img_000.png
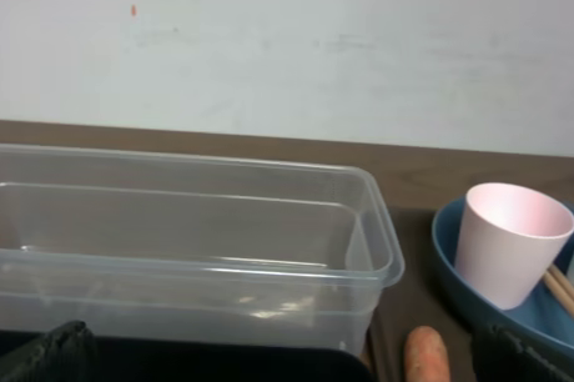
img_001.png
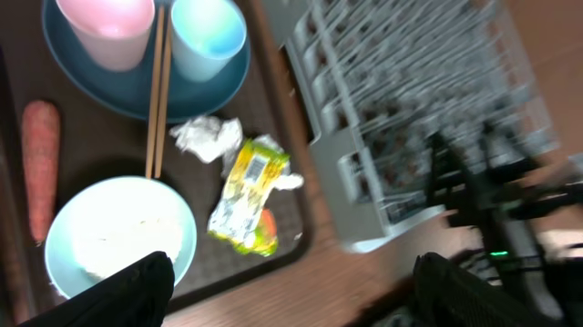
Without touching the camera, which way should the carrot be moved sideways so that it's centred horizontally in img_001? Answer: right
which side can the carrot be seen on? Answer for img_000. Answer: right
